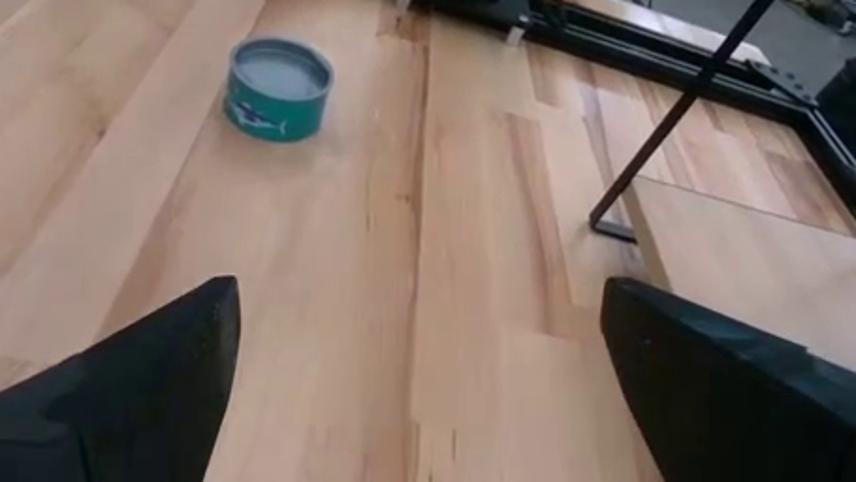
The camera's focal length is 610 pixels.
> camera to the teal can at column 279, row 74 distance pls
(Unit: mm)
377 millimeters.
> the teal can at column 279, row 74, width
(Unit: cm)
5.8 centimeters.
